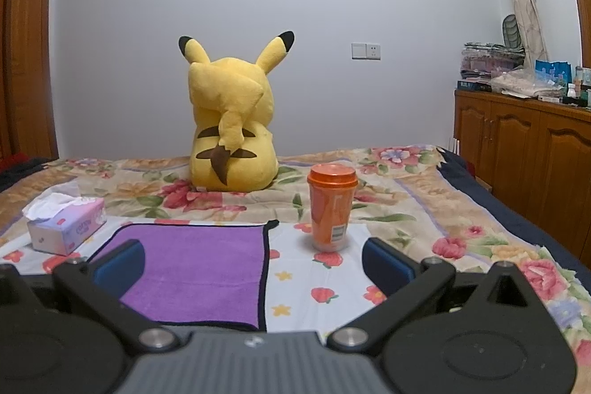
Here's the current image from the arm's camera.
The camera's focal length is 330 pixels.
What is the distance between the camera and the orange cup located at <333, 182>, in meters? It's about 0.484 meters away.
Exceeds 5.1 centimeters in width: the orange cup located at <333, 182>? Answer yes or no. yes
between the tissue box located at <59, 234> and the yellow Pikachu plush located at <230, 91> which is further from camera The yellow Pikachu plush is the farther one.
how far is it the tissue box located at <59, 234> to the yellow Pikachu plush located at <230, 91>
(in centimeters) Somewhere around 49.8 centimeters.
